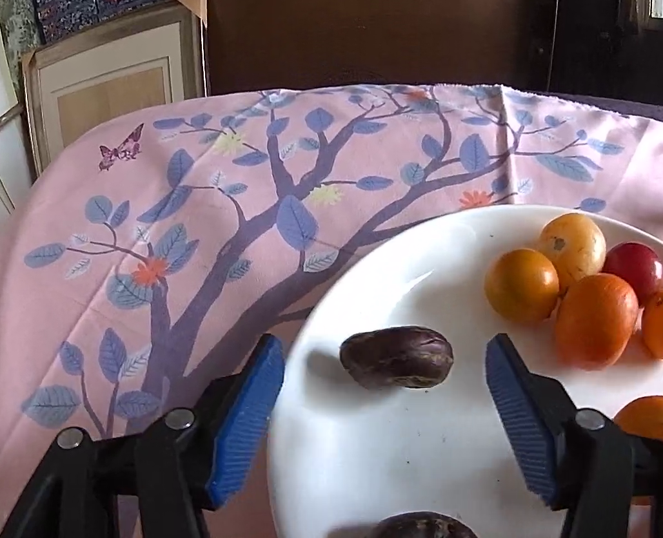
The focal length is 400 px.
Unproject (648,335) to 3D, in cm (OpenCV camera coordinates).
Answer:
(15.6, 3.7, 15.0)

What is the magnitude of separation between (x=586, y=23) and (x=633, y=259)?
0.871m

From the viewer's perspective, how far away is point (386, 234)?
0.250 meters

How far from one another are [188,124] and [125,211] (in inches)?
5.07

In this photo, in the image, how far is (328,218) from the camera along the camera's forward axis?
265 mm

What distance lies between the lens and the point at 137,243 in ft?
0.862

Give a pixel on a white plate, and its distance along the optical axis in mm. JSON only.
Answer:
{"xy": [442, 456], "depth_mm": 146}

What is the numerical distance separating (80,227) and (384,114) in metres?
0.290

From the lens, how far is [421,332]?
0.476 feet

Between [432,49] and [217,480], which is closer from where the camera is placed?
[217,480]

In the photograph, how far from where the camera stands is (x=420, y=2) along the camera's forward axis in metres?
0.764

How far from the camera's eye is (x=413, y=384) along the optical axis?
147 millimetres

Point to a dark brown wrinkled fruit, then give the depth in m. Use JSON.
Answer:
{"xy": [396, 357], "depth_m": 0.141}

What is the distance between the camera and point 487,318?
188 millimetres

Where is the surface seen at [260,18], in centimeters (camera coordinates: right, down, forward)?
(-19.4, -60.5, 82.2)

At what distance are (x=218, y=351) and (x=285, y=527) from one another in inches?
4.21

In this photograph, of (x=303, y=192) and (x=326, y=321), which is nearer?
(x=326, y=321)

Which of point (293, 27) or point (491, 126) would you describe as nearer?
point (491, 126)

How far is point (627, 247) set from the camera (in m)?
0.168
